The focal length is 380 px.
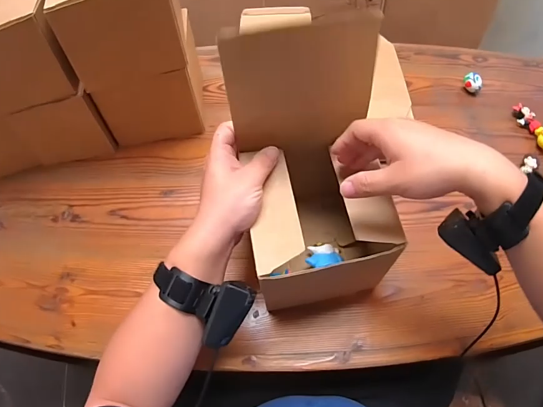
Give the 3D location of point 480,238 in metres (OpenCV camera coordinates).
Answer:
(0.186, 0.033, 0.304)

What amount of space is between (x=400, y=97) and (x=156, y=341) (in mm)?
504

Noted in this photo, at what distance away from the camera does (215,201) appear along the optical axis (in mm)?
360

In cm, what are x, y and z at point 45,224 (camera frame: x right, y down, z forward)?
(-37.3, 3.8, 55.4)

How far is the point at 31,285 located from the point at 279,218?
0.413 m

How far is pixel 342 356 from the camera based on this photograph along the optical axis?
457 mm

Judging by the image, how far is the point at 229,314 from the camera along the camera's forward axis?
35.2 centimetres

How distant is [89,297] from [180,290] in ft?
0.776

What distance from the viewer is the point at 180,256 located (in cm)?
35.8

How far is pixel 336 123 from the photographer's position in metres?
0.414

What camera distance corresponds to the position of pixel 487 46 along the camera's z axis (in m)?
1.146

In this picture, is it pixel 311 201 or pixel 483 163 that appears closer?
pixel 483 163

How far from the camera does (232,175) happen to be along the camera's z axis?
368 millimetres

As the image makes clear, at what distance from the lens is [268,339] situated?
0.479 m

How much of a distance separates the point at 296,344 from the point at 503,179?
0.325m

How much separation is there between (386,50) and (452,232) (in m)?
0.434

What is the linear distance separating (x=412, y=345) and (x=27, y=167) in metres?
0.691

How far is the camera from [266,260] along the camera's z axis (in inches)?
14.37

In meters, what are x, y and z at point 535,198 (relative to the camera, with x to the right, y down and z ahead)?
(0.212, -0.002, 0.254)
